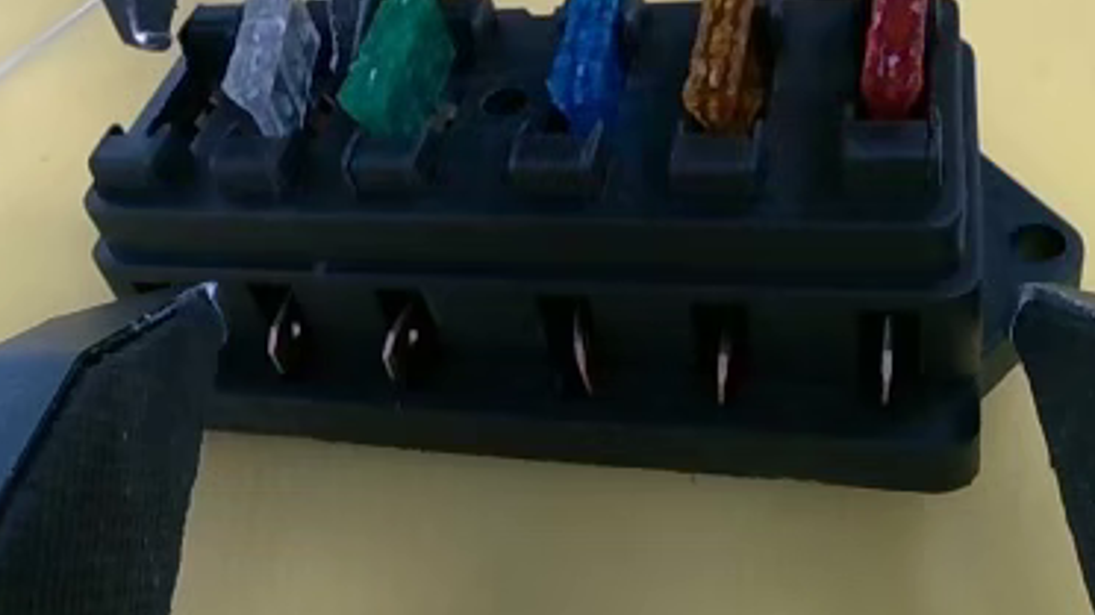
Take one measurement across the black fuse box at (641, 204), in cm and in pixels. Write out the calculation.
Real size ≈ 10.3 cm
Edges: (92, 158), (1078, 242)
Size in the image = √((1078 − 92)² + (242 − 158)²) = 990 px
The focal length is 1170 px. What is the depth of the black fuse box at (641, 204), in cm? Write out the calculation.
Depth = focal length × real size ÷ size in the image = 1170 × 10.3 ÷ 990 = 12.2 cm
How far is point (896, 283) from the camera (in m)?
0.104
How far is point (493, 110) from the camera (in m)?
0.122
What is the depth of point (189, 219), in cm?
12.0
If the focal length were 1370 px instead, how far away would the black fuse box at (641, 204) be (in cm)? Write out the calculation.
Depth = focal length × real size ÷ size in the image = 1370 × 10.3 ÷ 990 = 14.3 cm
